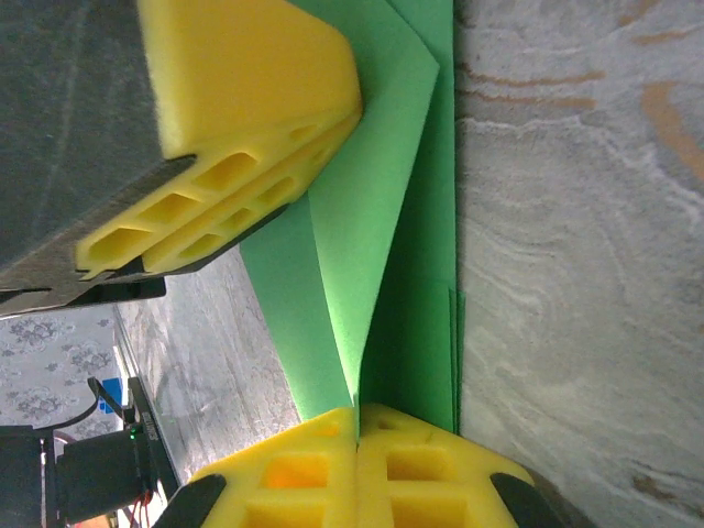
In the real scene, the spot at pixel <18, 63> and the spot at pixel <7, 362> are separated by 66cm, point to point.
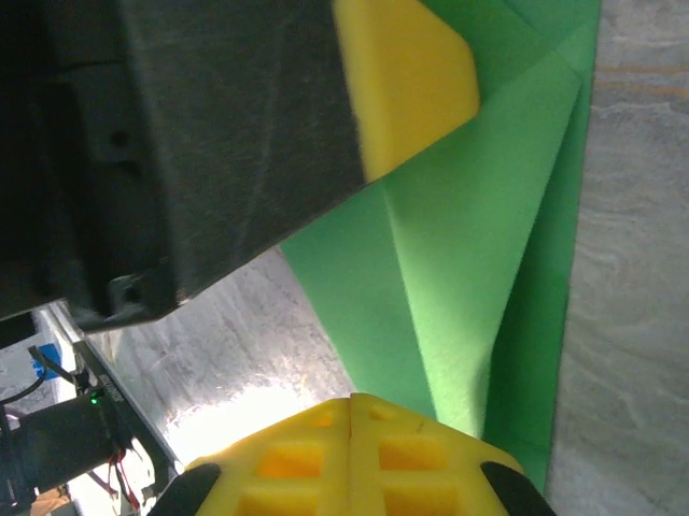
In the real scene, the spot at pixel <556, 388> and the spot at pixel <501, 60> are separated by 7cm, point to point.
